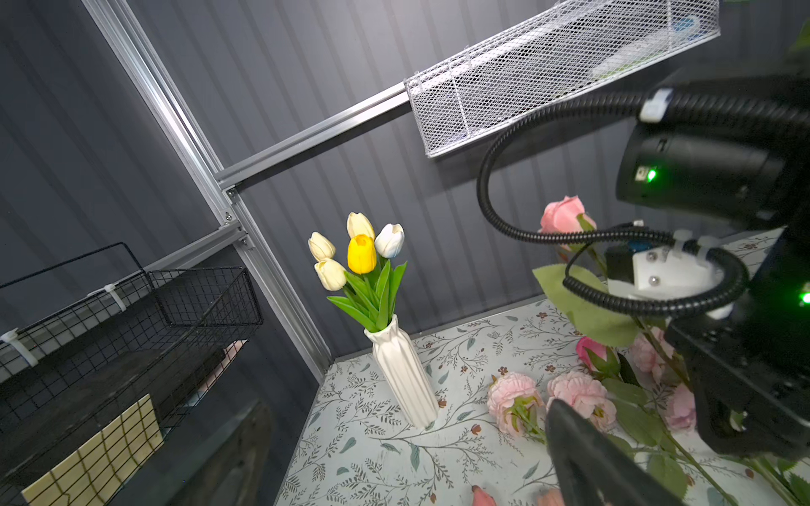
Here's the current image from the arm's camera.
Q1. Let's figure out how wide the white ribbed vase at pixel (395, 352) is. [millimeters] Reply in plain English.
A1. Just about 55 millimeters.

